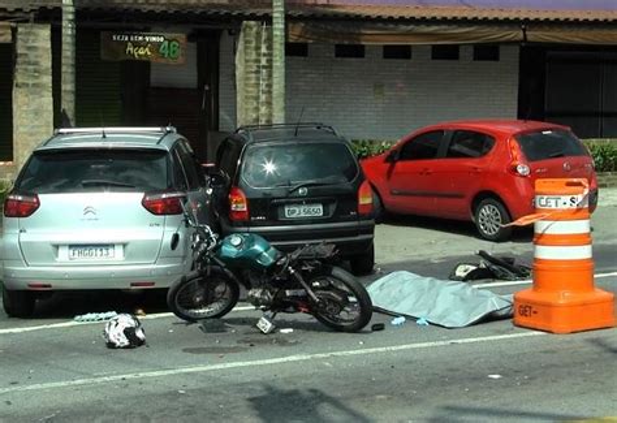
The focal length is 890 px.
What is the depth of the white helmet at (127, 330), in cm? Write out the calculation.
Opposite edges: (103, 330), (144, 330)
True size: about 32.5 cm
Apparent size = 144 - 103 = 41 px
Depth = focal length * true size / apparent size = 890 * 32.5 / 41 = 705.5 cm
